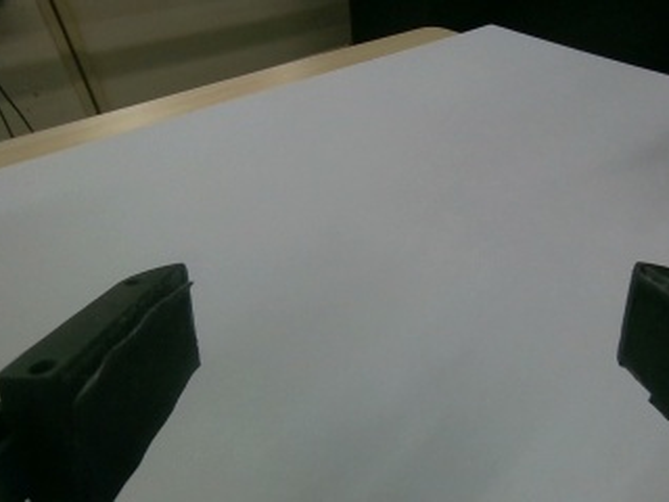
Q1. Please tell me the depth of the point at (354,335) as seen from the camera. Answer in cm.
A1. Approximately 21.1 cm

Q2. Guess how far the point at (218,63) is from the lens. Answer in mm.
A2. Approximately 1510 mm

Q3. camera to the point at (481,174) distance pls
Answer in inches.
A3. Approximately 12.3 in

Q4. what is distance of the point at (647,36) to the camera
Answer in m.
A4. Approximately 0.582 m

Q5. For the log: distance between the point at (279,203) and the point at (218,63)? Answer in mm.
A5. Approximately 1397 mm

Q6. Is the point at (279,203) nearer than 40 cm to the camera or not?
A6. Yes

